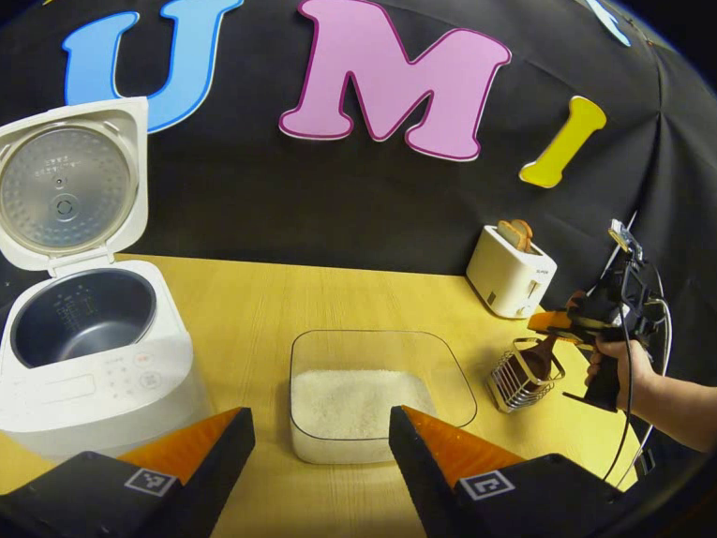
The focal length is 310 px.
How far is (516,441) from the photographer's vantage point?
12.99 inches

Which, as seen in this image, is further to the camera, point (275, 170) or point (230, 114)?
point (275, 170)

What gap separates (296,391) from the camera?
13.76 inches

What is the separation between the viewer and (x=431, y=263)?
705mm

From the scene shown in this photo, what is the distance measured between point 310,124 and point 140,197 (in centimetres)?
28.2

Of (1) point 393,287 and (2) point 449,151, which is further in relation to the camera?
(1) point 393,287

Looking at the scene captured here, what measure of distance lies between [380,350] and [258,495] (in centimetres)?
27.5

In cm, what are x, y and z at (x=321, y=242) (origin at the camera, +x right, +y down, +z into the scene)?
(-7.4, -6.3, 61.1)

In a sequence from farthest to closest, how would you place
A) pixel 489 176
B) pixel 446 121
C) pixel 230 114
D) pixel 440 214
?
pixel 440 214 > pixel 489 176 > pixel 446 121 > pixel 230 114

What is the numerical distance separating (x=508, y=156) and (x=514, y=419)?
0.533m

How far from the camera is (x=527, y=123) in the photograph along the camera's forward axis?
1.478 feet

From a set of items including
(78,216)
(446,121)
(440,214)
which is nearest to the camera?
(78,216)

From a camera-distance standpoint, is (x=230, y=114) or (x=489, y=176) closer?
(x=230, y=114)

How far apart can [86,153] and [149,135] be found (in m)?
0.171

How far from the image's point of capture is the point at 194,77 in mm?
314

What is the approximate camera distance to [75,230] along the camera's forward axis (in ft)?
0.849

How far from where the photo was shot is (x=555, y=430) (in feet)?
1.135

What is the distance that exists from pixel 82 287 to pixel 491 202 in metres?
0.756

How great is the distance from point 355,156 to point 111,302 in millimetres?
464

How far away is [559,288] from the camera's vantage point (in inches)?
30.70

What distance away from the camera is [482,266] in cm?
68.5

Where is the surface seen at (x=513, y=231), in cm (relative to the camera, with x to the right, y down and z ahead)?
(34.8, -9.8, 60.8)

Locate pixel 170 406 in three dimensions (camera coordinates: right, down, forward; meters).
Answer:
(-0.129, 0.109, 0.159)
